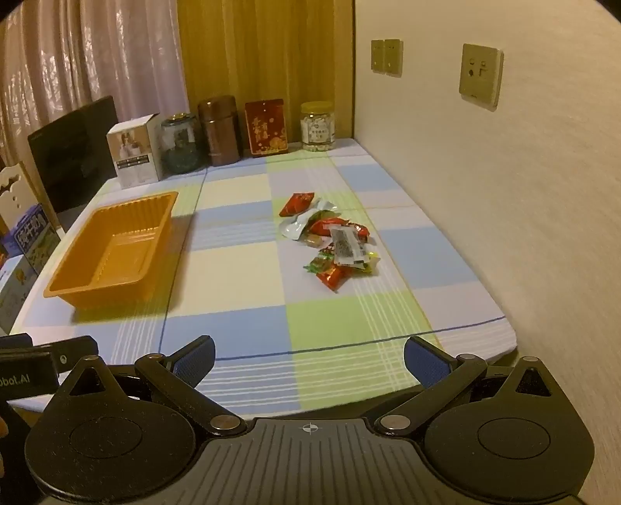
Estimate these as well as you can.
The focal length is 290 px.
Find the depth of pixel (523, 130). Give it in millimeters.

254 millimeters.

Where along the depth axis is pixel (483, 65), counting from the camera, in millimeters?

272 millimeters.

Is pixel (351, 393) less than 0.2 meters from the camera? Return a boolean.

False

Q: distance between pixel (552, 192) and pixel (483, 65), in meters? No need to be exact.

0.20 meters.

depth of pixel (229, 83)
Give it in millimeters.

711 millimeters.

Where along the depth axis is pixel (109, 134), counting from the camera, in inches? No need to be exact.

24 inches.

